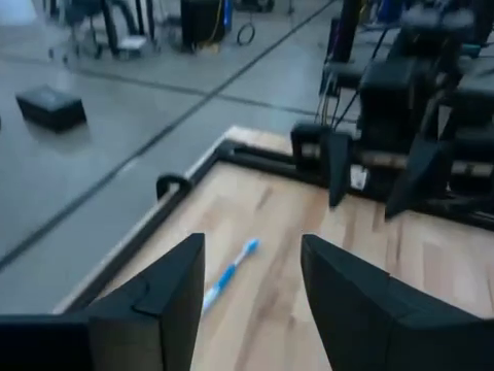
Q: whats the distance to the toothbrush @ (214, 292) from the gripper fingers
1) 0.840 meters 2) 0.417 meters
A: 2
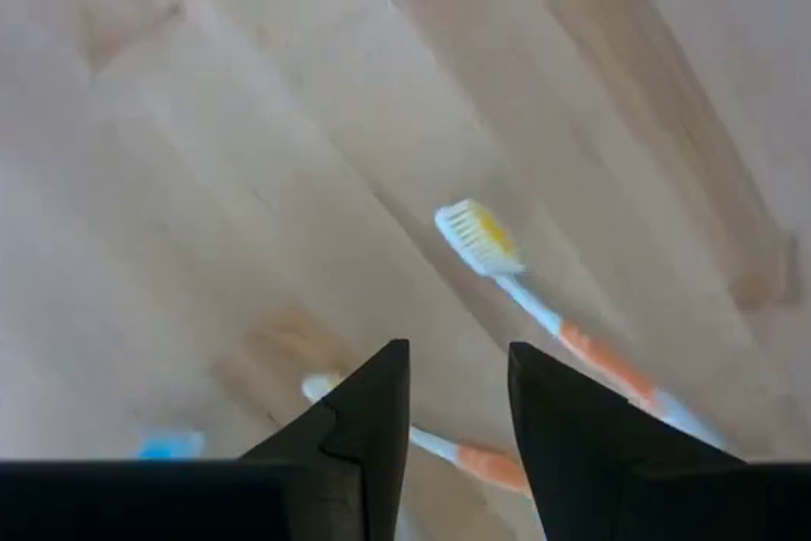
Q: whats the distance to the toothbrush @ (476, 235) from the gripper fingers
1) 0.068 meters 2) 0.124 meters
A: 1
